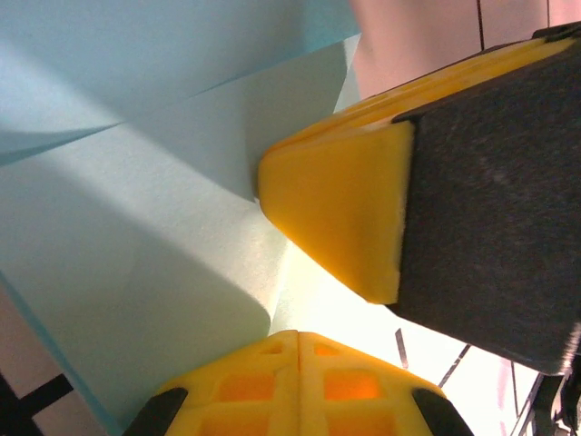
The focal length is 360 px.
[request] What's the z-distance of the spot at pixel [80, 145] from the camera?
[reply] Looks like 6.3 cm.
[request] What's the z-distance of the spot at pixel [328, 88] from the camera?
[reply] Looks like 10.1 cm.
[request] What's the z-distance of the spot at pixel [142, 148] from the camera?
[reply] Looks like 7.0 cm.
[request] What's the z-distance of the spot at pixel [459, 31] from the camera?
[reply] Looks like 14.7 cm.
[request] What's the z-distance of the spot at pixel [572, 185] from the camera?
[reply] Looks like 5.2 cm.
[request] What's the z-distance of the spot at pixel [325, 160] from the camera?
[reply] Looks like 6.6 cm.
